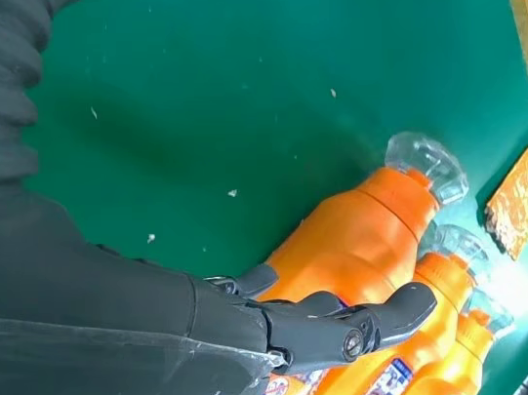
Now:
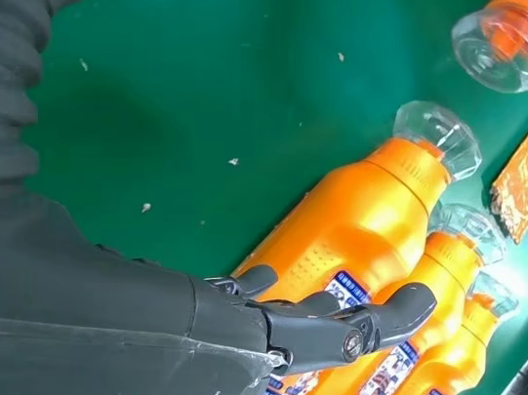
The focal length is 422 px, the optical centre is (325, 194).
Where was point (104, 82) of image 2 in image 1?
[113, 127]
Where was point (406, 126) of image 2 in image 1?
[397, 156]
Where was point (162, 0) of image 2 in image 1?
[165, 52]
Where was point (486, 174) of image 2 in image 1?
[480, 194]
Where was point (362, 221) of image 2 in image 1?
[353, 249]
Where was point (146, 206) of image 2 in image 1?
[151, 237]
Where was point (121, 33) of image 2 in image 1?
[128, 83]
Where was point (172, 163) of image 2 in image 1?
[175, 197]
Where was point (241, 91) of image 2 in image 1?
[239, 129]
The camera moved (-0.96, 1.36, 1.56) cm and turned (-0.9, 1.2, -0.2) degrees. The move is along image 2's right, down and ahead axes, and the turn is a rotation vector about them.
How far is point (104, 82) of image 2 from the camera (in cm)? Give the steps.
In image 1: (113, 127)
Lens distortion: small
With the camera's turn undone = (113, 127) rotated by (0.9, -1.2, 0.2) degrees = (101, 119)
Disparity in y = 119 - 82 = 37 px
Pixels from centre = 119 - 194 = -75 px
Depth = (focal length * move down - pixels from centre * move ahead) / disparity = (422 * 1.36 - (-75) * 1.56) / 37 = (573.92 - (-117)) / 37 = 690.92 / 37 = 18.7 cm
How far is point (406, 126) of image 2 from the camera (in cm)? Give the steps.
In image 1: (397, 156)
Lens distortion: small
With the camera's turn undone = (397, 156) rotated by (0.9, -1.2, 0.2) degrees = (388, 150)
Disparity in y = 150 - 126 = 24 px
Pixels from centre = 150 - 194 = -44 px
Depth = (focal length * move down - pixels from centre * move ahead) / disparity = (422 * 1.36 - (-44) * 1.56) / 24 = (573.92 - (-68.64)) / 24 = 642.56 / 24 = 26.8 cm
